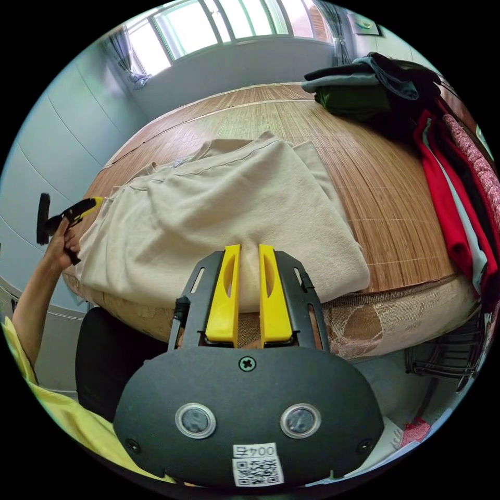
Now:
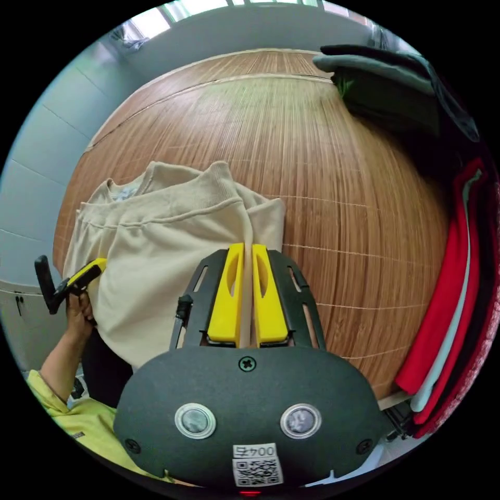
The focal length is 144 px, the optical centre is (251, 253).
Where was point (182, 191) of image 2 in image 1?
[243, 147]
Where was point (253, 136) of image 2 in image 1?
[279, 128]
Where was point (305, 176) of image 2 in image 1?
[320, 140]
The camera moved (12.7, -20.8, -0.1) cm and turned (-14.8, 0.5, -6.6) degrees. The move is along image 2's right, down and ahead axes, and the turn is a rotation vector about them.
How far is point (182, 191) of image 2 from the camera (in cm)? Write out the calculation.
In image 1: (243, 147)
Lens distortion: too large to triangulate
Estimated depth ≈ 21.1 cm
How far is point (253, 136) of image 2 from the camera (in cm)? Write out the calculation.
In image 1: (279, 128)
Lens distortion: too large to triangulate
Estimated depth ≈ 23.1 cm
